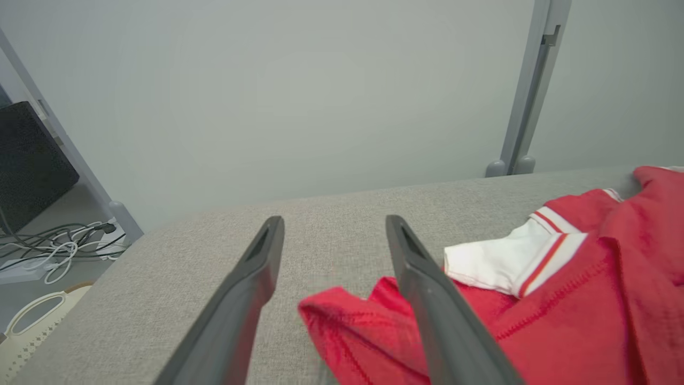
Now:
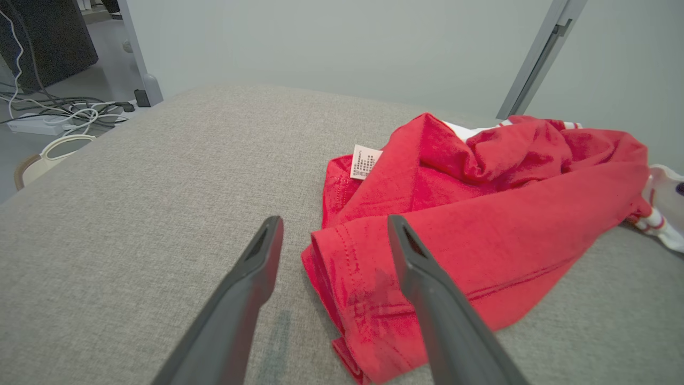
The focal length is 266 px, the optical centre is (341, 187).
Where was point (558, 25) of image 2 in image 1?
[545, 36]
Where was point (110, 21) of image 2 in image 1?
hidden
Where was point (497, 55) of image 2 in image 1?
[485, 86]
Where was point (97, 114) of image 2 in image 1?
[77, 246]
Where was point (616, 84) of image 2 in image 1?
[630, 79]
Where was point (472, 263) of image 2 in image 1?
out of view
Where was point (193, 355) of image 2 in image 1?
on the gripper
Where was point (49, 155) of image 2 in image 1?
[18, 327]
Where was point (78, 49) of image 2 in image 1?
[55, 174]
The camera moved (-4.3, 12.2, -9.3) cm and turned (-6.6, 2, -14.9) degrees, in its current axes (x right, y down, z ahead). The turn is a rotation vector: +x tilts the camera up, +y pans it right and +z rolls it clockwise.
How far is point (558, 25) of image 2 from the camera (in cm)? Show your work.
In image 1: (545, 36)
Lens distortion: too large to triangulate
Depth by eye ≈ 54.0 cm
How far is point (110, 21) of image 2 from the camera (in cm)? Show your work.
In image 1: hidden, so can't triangulate
Depth by eye ≈ 183.0 cm
